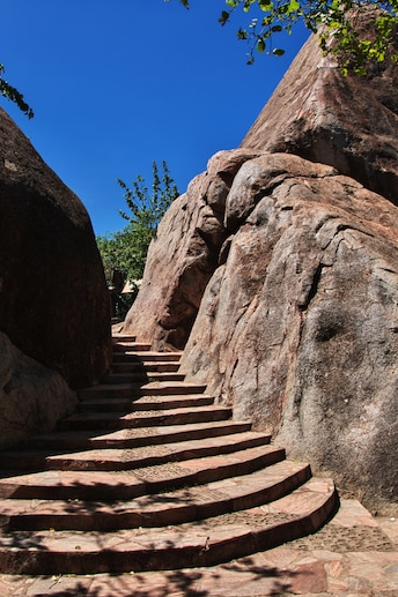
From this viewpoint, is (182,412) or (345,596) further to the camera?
(182,412)

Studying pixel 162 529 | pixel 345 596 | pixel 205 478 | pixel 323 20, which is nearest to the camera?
pixel 345 596

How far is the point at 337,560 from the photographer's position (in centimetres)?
481

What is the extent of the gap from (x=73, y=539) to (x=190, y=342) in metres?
5.83

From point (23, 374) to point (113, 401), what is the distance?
152 centimetres

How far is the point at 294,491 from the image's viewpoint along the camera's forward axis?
620 cm

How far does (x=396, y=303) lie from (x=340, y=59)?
7.29 m

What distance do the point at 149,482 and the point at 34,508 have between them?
118 centimetres

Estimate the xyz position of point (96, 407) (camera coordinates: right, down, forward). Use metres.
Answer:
(-1.50, 1.59, 7.47)

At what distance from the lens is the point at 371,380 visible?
661 cm

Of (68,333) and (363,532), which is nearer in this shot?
(363,532)

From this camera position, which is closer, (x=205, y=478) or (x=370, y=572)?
(x=370, y=572)

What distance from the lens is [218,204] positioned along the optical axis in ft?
35.1

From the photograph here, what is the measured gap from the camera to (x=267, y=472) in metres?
6.44

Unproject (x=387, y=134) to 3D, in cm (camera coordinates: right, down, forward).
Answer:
(422, -369, 1123)

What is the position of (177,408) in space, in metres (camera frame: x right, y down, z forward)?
(-0.33, 1.70, 7.93)

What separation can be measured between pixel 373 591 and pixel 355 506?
6.24 ft

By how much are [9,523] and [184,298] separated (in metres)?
7.14

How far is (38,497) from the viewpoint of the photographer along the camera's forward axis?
5.17 metres

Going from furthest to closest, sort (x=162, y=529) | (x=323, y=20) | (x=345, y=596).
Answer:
(x=323, y=20) > (x=162, y=529) > (x=345, y=596)

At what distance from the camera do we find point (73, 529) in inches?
189

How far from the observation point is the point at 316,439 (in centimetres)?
683

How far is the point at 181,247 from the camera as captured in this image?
1213cm
